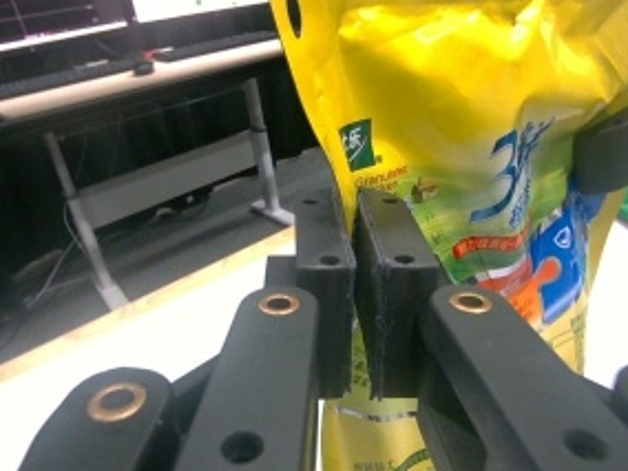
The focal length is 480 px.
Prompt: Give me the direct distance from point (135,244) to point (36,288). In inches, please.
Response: Straight line: 16.0 in.

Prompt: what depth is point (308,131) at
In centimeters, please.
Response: Around 267.8 cm.

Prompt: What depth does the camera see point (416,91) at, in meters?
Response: Around 0.105 m.

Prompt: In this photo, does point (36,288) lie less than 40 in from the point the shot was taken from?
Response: no

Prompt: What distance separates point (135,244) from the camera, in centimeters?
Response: It's 200.5 cm away.

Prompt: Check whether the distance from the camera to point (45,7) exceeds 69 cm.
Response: yes

